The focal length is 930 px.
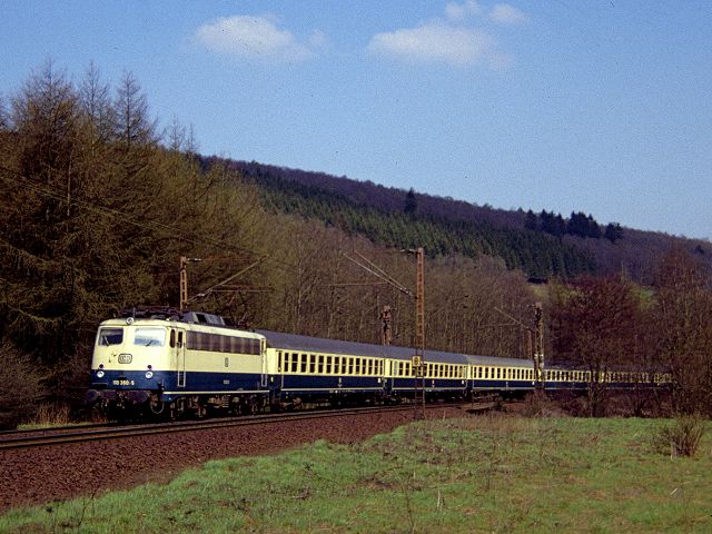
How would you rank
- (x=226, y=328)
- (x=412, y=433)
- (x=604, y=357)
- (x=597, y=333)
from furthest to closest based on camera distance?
1. (x=597, y=333)
2. (x=604, y=357)
3. (x=226, y=328)
4. (x=412, y=433)

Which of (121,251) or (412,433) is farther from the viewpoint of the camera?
(121,251)

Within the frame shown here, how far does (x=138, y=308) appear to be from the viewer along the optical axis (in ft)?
108

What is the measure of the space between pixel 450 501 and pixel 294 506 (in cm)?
271

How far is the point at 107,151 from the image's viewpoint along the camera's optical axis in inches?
1758

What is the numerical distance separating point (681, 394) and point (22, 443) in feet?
114

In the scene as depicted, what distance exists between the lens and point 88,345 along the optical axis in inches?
1569

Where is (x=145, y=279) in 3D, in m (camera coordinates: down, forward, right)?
(0.60, 43.80, -9.92)

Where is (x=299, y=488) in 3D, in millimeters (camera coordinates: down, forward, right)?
(4087, 17106, -1034)

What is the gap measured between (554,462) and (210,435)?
9583mm

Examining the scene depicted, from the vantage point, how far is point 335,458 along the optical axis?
2227 cm

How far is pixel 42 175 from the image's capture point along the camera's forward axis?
42249 mm

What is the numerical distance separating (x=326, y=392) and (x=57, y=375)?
14259 mm

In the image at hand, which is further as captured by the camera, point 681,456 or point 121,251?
point 121,251

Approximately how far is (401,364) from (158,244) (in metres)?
19.8

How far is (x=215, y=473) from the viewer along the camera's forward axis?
18719 mm

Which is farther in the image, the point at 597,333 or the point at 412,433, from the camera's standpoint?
the point at 597,333

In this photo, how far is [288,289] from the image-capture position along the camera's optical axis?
73186 mm

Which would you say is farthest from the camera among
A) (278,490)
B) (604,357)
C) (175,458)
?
(604,357)

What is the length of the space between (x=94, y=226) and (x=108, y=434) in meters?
18.4

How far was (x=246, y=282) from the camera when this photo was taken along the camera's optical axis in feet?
187

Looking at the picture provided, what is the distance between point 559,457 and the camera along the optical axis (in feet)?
74.8

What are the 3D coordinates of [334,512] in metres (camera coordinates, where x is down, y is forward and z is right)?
(3.82, 14.47, -0.34)
